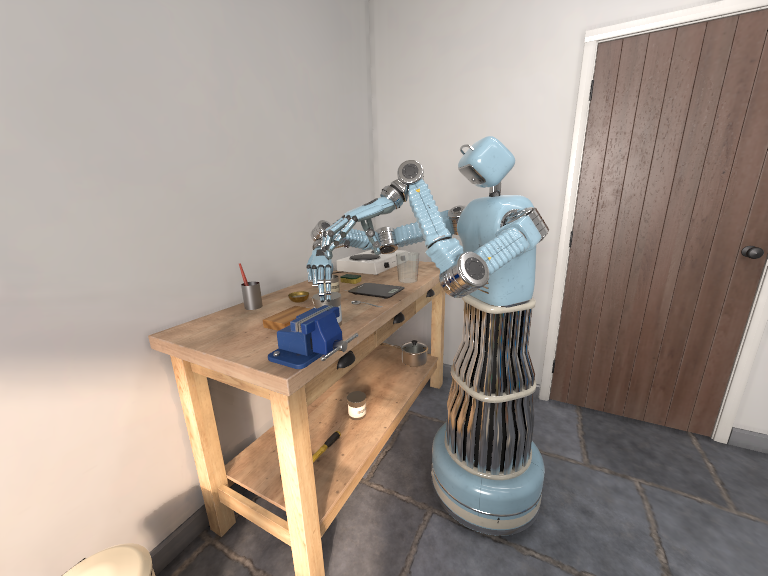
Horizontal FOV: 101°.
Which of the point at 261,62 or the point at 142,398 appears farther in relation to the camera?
the point at 261,62

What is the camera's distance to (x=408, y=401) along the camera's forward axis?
1.745 m

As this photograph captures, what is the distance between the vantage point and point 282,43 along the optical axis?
141.1cm

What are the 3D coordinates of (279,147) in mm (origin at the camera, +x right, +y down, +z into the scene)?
(-483, -649, 1458)

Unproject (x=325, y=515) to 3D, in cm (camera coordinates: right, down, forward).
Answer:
(-20.4, 79.2, 109.9)

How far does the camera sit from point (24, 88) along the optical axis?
2.478 feet

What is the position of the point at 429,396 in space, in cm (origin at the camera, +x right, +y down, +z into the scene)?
(30.8, 73.5, 213.6)

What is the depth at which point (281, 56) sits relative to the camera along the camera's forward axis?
1.414m

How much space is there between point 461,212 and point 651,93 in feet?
3.815

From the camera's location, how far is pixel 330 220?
185.0 centimetres

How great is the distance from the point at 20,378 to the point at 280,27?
5.155 feet

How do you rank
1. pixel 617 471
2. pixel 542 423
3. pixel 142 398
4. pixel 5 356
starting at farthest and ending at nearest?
pixel 542 423
pixel 617 471
pixel 142 398
pixel 5 356

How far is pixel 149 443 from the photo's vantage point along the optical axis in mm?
1091

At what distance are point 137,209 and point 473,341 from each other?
1223 millimetres

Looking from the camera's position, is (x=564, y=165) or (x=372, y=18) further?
(x=372, y=18)

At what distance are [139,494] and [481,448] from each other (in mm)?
1220

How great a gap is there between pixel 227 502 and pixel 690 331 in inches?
91.09

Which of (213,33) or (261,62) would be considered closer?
(213,33)

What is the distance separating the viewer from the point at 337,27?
5.662 feet

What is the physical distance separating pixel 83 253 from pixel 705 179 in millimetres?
2445

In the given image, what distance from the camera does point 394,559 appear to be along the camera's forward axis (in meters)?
1.179

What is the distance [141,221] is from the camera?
3.280ft

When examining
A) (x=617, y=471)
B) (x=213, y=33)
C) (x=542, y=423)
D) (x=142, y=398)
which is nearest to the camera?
(x=142, y=398)
